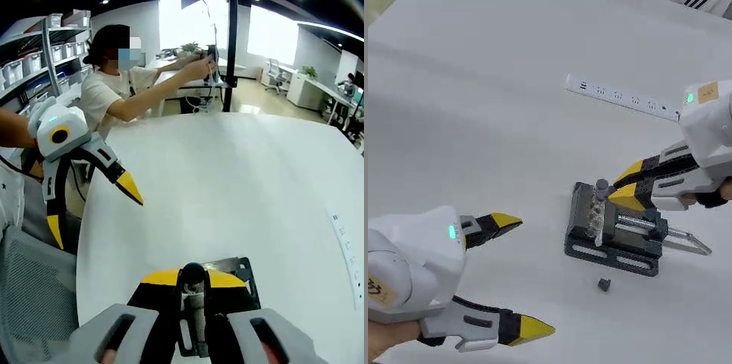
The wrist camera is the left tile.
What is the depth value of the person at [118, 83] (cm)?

About 61.8 cm from the camera.

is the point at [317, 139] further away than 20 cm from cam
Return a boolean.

True

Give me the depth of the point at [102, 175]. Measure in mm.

Depth: 384 mm.

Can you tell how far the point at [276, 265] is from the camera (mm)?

Maybe 224 mm.

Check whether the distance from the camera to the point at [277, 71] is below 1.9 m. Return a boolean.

False

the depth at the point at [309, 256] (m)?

Roughly 0.222 m from the viewpoint.

